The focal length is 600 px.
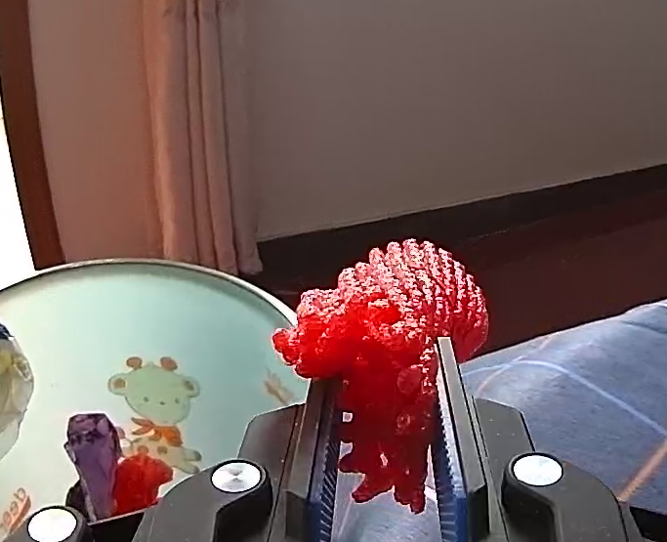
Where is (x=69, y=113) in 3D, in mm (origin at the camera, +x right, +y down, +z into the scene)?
(-480, -272, 988)

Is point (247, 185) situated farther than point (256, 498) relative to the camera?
Yes

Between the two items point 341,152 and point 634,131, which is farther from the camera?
point 634,131

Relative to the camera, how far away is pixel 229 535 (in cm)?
7.2

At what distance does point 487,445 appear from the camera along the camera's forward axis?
3.42 inches

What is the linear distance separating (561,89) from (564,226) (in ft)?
1.34

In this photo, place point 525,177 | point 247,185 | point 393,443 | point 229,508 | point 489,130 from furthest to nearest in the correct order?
point 525,177, point 489,130, point 247,185, point 393,443, point 229,508

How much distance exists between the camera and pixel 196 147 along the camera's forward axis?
1003mm

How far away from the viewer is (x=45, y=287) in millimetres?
322

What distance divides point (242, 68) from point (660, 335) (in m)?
0.87

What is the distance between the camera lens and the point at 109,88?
0.99 meters

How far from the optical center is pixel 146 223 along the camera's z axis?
45.19 inches

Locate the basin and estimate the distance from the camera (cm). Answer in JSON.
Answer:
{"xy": [180, 313], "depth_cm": 35.0}

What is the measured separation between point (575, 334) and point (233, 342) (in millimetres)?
187

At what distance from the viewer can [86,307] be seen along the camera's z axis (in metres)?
0.34

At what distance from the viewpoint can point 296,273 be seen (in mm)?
1374

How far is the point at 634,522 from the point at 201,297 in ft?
0.96

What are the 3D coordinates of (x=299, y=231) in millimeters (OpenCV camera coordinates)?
(-77, -88, 1363)

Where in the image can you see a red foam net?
(399, 323)
